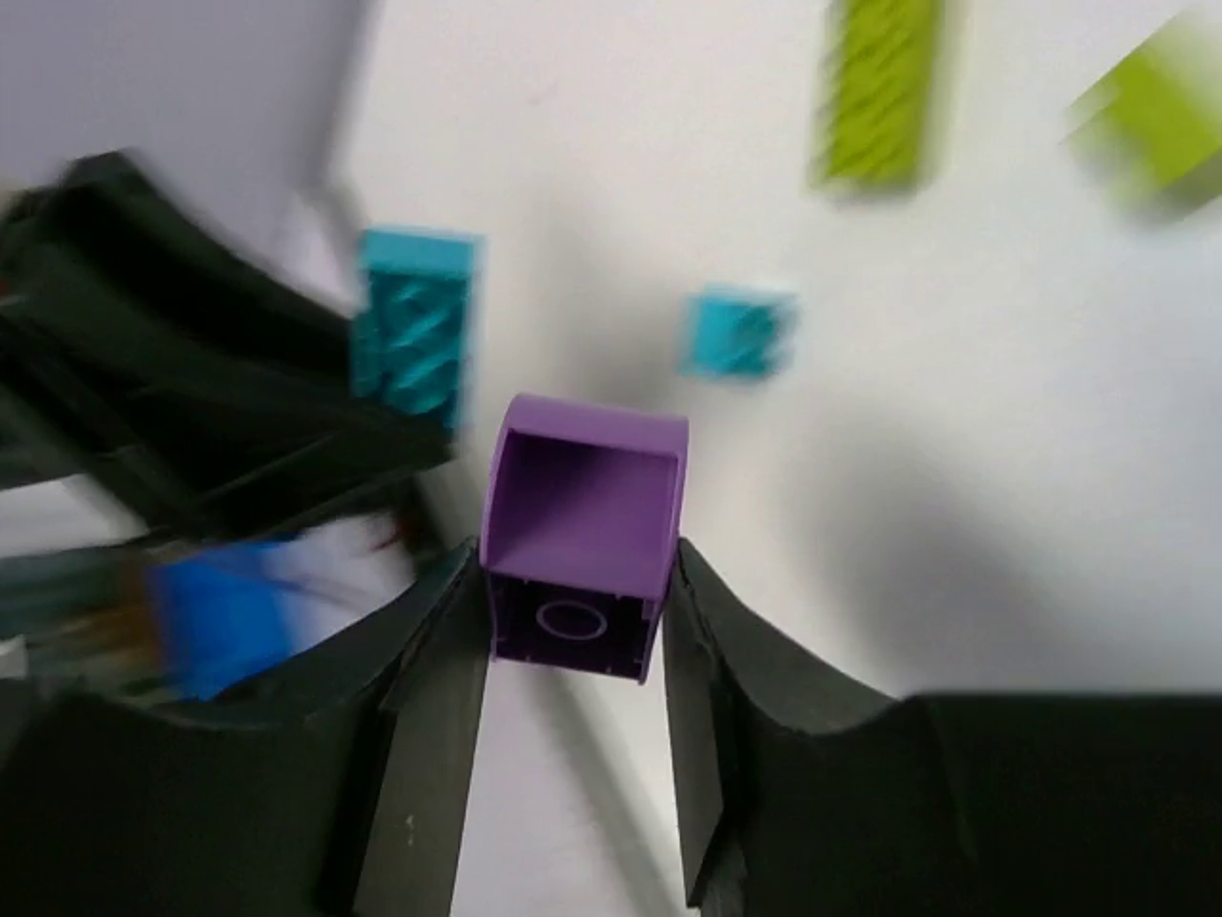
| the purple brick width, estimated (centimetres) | 3 |
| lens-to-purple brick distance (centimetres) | 13 |
